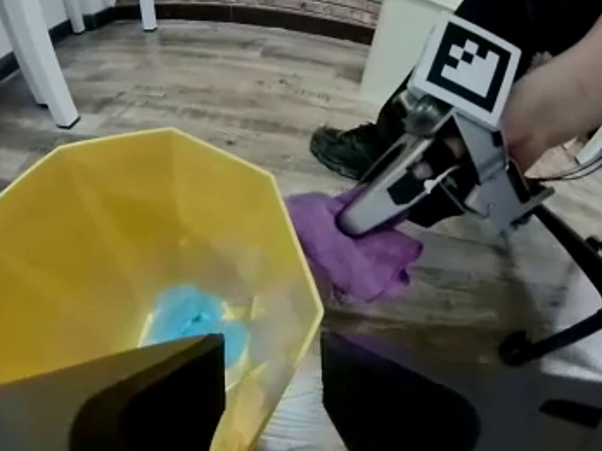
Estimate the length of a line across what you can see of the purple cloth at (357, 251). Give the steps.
Actual size ≈ 12.9 cm
Opposite edges: (294, 195), (403, 291)
Apparent size = sqrt((403 - 294)^2 + (291 - 195)^2) = 145 px
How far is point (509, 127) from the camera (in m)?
0.15
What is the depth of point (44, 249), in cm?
14.3
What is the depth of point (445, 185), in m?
0.21
